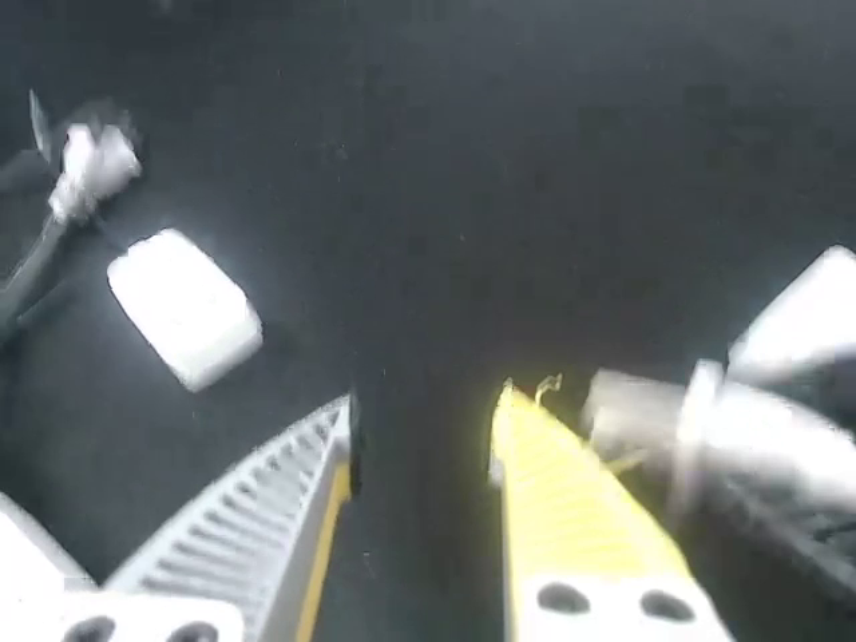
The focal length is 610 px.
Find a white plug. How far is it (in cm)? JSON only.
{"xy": [197, 320], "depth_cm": 19.6}
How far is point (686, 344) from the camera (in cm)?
21.0
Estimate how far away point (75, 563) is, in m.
0.17
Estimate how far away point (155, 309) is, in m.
0.20
